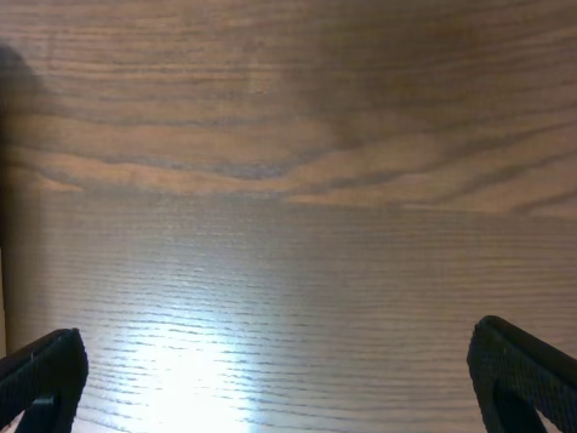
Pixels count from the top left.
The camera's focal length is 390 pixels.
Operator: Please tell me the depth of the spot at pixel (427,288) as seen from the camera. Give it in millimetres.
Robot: 255 millimetres
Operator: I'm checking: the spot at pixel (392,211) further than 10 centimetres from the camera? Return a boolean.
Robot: true
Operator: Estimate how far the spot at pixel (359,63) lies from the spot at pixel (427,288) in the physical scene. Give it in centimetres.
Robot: 14.9 centimetres
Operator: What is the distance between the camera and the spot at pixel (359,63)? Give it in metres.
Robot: 0.252 metres
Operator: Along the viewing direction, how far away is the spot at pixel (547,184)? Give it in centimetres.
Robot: 24.9 centimetres
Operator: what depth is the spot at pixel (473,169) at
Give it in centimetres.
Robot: 25.1 centimetres
